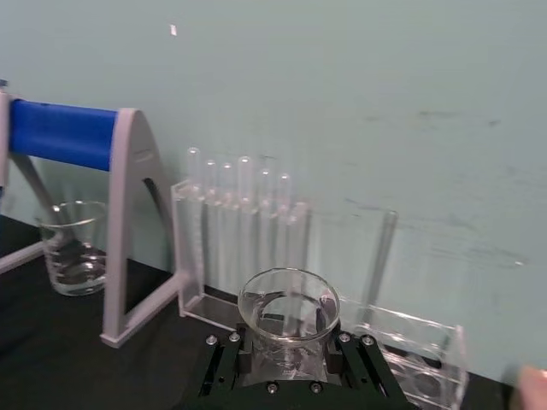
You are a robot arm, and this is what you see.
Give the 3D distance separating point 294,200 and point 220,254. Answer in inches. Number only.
5.8

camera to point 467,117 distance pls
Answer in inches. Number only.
12.0

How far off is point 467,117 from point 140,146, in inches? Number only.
13.1

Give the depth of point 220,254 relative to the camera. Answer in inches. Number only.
18.9

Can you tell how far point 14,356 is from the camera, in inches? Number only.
14.9

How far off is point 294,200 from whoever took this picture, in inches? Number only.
16.1

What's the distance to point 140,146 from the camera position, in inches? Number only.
14.7

